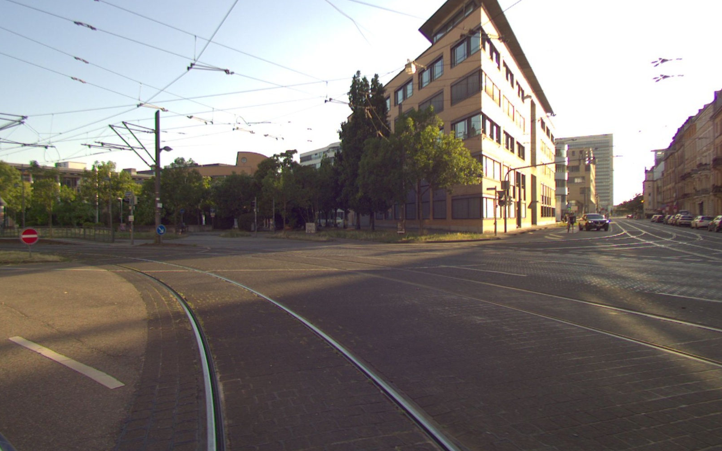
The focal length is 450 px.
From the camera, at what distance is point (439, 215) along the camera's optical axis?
45.7m

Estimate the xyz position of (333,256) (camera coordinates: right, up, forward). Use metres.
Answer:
(-1.01, -1.11, 16.71)

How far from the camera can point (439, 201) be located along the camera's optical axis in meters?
45.4

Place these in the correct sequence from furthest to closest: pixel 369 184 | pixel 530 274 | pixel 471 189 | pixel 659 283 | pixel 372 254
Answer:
pixel 471 189 > pixel 369 184 > pixel 372 254 > pixel 530 274 > pixel 659 283

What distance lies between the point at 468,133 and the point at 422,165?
1196 centimetres

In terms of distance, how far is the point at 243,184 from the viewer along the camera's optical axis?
177 feet

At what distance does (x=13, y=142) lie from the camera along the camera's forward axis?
23.9 meters

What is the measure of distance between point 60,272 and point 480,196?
3207cm

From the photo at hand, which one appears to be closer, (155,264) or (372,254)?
(155,264)

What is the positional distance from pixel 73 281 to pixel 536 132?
67814mm

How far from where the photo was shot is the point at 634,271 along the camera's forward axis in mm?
11245

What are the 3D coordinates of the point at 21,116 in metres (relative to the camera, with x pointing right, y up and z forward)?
(-18.17, 5.65, 23.45)

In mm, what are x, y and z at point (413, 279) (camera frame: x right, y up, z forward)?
(1218, -1211, 10500)

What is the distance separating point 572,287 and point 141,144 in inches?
1004

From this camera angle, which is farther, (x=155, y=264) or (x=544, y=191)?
(x=544, y=191)

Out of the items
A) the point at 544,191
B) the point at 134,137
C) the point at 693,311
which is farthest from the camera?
the point at 544,191

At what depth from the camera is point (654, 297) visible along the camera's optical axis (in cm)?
782

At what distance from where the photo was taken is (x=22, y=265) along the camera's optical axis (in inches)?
597

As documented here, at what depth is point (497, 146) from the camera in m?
43.7

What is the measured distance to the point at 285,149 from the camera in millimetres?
55128

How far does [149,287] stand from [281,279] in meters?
2.85

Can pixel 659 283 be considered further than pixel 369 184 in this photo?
No

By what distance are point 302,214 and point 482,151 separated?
2356cm
